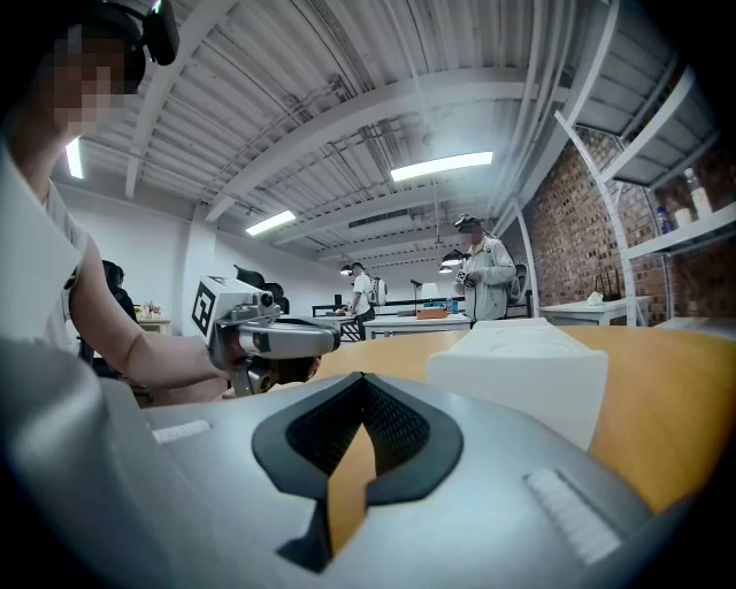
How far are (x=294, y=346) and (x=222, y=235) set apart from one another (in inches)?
173.81

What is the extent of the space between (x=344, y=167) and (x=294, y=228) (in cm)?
213.9

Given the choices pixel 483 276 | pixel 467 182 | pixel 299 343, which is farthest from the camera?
pixel 467 182

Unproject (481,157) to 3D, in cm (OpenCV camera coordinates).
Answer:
(124.3, -147.6, 143.1)

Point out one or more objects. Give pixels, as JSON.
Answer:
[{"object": "box", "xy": [524, 369]}]

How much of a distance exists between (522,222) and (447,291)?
2.844m

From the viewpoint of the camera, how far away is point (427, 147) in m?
1.991

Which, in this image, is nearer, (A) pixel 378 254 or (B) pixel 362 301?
(B) pixel 362 301

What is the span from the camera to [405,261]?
5.397 meters

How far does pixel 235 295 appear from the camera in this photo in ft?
0.554

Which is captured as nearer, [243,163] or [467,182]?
[243,163]

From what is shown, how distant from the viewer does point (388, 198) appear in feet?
10.224

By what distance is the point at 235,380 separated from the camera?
0.154 metres

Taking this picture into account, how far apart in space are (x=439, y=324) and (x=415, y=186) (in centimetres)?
279.5

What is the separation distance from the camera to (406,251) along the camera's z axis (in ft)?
17.150

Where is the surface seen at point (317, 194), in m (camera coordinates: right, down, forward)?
(-0.972, -1.847, 3.031)

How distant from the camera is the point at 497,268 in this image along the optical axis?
43.17 inches

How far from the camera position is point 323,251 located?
5349mm
